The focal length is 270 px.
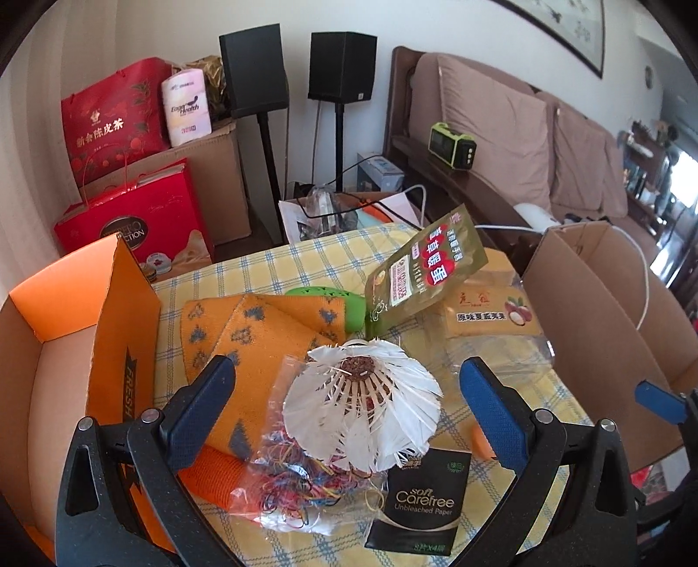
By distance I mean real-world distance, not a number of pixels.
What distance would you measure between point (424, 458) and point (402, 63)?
0.93 metres

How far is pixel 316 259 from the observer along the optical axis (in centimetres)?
29.4

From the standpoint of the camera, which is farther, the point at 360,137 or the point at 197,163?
the point at 360,137

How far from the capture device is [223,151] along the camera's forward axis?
18.72 inches

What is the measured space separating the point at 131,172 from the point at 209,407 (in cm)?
55.2

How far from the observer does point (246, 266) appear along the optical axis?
284 mm

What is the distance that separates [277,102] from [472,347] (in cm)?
63.9

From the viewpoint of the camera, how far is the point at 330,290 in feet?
0.76

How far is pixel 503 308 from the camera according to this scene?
0.558 ft

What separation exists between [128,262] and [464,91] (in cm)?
90.2

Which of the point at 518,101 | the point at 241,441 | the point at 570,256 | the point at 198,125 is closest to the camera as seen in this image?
the point at 241,441

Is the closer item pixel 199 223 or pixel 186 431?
pixel 186 431

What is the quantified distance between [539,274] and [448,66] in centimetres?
73.3

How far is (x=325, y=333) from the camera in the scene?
20.0 centimetres

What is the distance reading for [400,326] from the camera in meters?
0.23

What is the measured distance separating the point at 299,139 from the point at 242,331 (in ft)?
2.56

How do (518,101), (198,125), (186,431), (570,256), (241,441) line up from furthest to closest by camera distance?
(518,101), (198,125), (570,256), (241,441), (186,431)

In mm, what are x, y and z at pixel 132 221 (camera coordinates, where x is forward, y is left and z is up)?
(374, 395, 109)

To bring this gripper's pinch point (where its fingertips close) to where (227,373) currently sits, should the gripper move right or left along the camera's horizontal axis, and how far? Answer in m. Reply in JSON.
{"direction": "left", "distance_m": 0.045}

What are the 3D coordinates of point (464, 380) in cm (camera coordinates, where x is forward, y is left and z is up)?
(9.4, -4.7, -3.9)

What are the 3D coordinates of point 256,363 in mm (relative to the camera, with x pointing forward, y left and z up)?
(160, 58, -53)

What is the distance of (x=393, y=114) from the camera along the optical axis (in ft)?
2.44

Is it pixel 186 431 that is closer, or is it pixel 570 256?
pixel 186 431

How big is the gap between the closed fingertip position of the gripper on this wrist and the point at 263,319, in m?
0.07

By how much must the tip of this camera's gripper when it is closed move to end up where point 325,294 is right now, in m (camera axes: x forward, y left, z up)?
(0.094, 0.018, 0.023)

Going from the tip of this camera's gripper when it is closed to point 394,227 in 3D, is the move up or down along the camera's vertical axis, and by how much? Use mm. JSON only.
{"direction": "up", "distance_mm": 105}

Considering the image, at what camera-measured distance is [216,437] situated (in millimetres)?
129
